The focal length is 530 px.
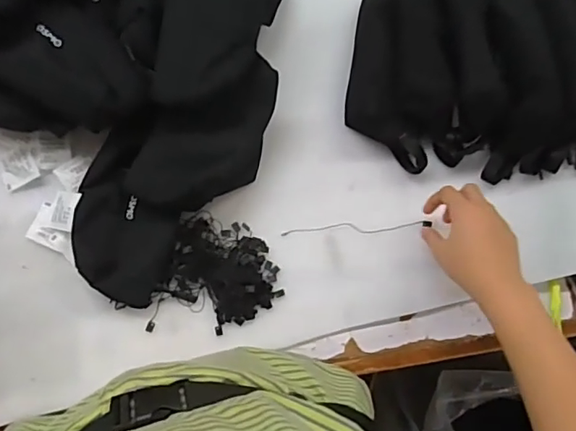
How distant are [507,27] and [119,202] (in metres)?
0.449

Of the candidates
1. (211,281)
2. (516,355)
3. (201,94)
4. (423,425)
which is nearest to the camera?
(516,355)

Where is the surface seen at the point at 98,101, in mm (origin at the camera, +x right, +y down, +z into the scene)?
(-173, -104, 479)

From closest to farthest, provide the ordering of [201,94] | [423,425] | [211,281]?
[201,94] → [211,281] → [423,425]

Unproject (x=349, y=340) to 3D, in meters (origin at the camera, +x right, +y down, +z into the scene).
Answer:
(0.067, 0.137, 0.577)

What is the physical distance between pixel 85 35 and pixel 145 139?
0.113 m

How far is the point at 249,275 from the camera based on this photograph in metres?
0.558

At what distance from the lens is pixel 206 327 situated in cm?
55.1

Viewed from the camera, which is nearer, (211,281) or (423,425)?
(211,281)

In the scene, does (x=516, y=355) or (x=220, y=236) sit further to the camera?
(x=220, y=236)

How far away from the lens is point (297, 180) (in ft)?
1.948

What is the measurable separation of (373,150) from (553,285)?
25.3cm

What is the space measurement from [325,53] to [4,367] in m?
0.483

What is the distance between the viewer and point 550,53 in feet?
1.792

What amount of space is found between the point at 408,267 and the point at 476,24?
269mm

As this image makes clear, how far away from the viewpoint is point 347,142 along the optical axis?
602 mm

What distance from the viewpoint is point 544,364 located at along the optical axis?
0.405m

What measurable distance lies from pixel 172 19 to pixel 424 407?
603 millimetres

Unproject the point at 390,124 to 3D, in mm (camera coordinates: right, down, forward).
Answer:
(112, -99, 577)

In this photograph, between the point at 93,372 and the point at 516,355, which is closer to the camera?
the point at 516,355

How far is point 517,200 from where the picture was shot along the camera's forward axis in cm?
63.7

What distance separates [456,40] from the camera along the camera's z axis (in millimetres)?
553

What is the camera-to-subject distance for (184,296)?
0.549m
